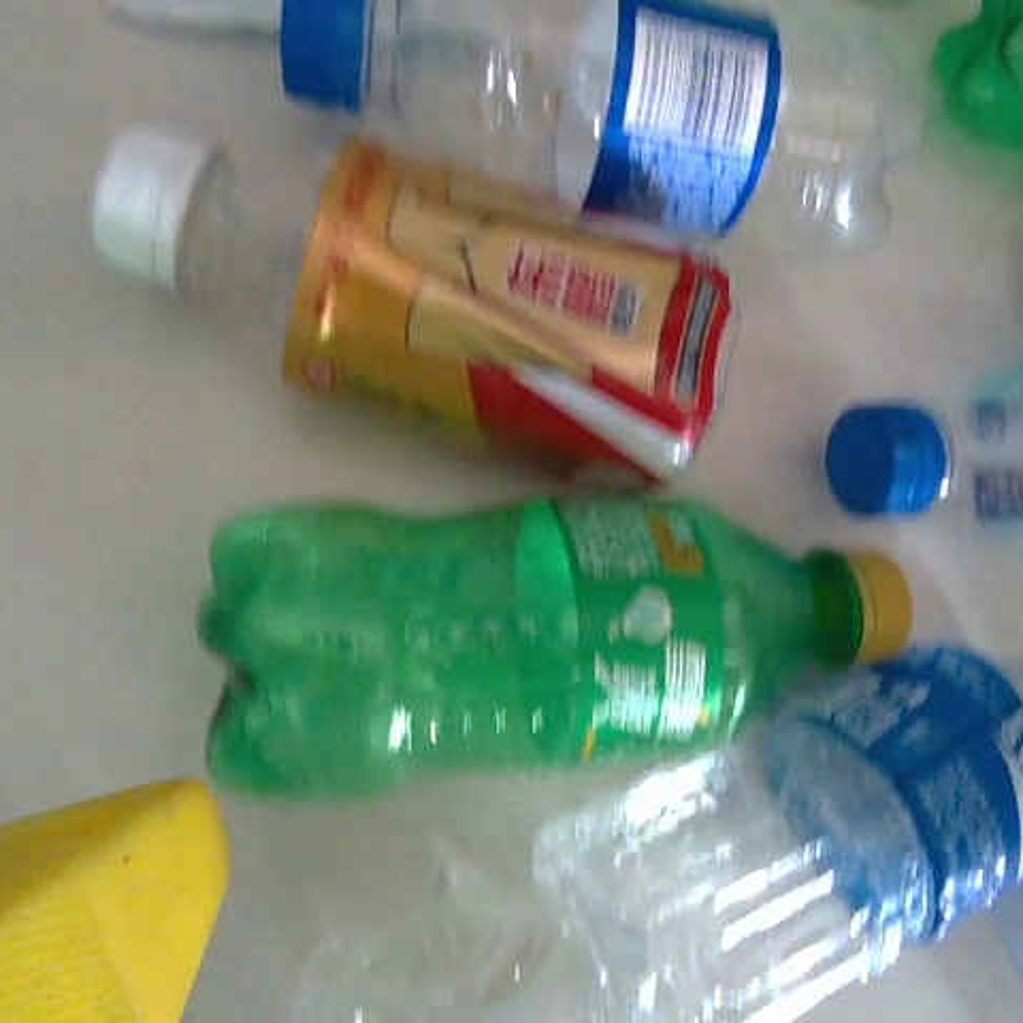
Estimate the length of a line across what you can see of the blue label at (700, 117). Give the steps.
Physical span ≈ 4.0 cm
Endpoints: (609, 102), (775, 130)
Apparent span = √((775 − 609)² + (130 − 102)²) = 168 px
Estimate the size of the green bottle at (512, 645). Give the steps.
Physical span ≈ 15.6 cm
Endpoints: (216, 654), (907, 634)
Apparent span = √((907 − 216)² + (654 − 634)²) = 691 px
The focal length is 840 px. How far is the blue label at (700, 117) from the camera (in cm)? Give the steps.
Distance from the camera = focal length × physical span / apparent span = 840 × 4.0 / 168 = 20.0 cm
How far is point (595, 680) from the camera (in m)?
0.163
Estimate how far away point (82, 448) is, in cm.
19.0
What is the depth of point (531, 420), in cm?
17.9
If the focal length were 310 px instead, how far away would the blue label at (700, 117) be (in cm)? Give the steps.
Distance from the camera = focal length × physical span / apparent span = 310 × 4.0 / 168 = 7.4 cm
